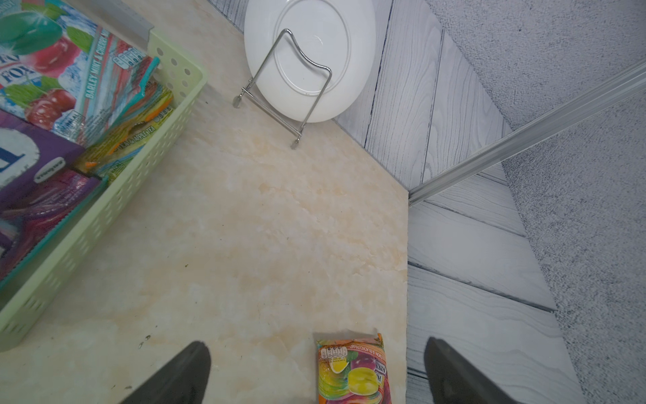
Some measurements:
Relative to where the gripper currently aims, the basket at x=59, y=258 lies 16.4 centimeters to the left and 0.2 centimeters up.
The approach-axis offset between the TCP and the basket at x=59, y=258 is 5.2 centimeters.
